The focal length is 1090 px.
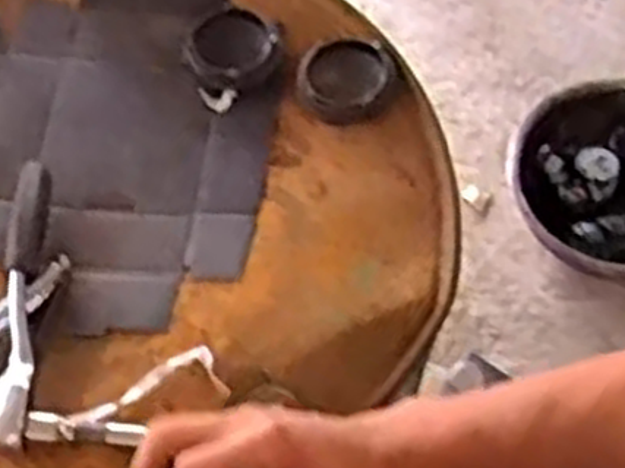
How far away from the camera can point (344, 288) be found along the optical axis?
32.46 inches

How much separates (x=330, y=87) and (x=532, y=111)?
3.813 ft

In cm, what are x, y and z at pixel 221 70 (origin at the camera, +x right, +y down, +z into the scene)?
(-7.7, -13.8, 93.2)

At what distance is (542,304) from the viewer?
1.87m

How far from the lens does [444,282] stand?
84.1 cm

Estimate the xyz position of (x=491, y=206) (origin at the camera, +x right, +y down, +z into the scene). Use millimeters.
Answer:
(318, -48, 1982)

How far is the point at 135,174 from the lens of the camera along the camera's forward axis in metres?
0.91

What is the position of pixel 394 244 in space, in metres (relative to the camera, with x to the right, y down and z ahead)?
(0.064, 0.009, 0.858)

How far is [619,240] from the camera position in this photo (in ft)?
6.07

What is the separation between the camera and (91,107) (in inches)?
36.00

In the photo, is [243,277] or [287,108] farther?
[287,108]

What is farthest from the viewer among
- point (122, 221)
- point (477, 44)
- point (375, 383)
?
point (477, 44)

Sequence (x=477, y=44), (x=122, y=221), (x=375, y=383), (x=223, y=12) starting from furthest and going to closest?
(x=477, y=44), (x=223, y=12), (x=122, y=221), (x=375, y=383)

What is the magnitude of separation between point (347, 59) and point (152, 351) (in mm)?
308

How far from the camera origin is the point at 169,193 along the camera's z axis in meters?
0.88

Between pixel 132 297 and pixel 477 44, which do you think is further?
pixel 477 44

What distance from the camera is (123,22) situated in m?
0.96

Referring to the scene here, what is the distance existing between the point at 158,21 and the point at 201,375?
0.34 meters

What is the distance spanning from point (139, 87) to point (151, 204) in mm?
116

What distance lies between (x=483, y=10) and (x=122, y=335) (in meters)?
1.63

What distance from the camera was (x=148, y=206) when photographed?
34.49 inches

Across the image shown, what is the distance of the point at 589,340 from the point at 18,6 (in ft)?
3.95
